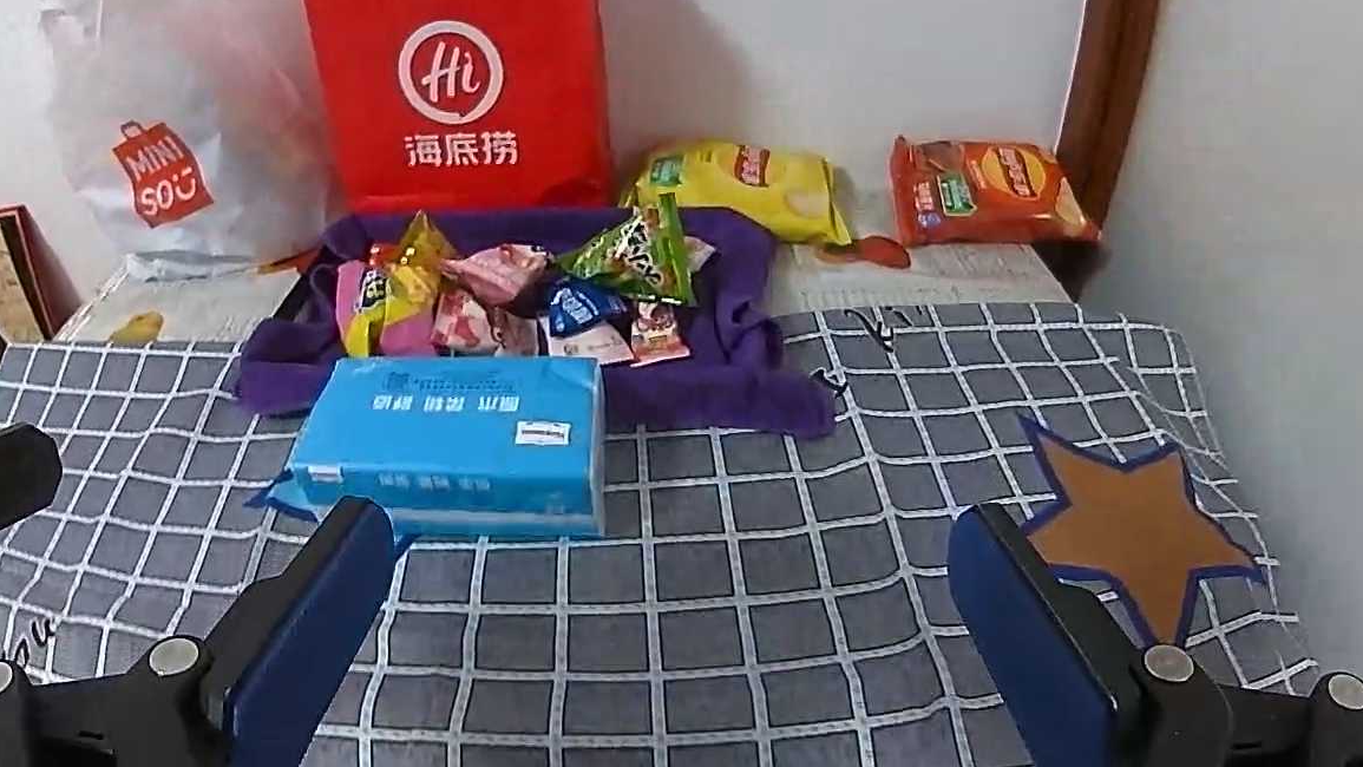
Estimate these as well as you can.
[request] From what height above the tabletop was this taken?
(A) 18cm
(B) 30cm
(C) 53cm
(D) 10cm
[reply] B
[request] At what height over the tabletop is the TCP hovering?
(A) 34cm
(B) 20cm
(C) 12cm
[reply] B
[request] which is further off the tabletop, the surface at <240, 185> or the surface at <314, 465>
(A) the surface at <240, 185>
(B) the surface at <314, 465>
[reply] A
